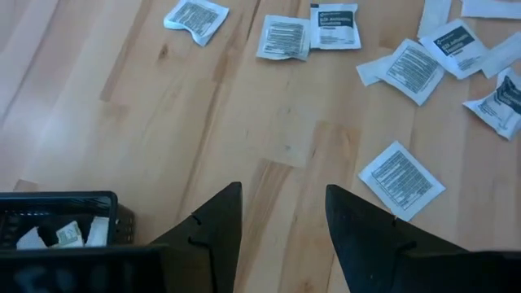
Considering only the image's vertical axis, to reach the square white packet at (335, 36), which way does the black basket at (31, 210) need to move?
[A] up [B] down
[A]
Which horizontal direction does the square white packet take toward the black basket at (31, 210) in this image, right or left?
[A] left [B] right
[A]
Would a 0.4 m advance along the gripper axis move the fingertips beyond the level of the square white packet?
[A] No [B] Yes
[B]
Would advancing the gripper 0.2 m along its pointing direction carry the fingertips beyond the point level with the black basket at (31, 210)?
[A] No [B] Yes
[B]
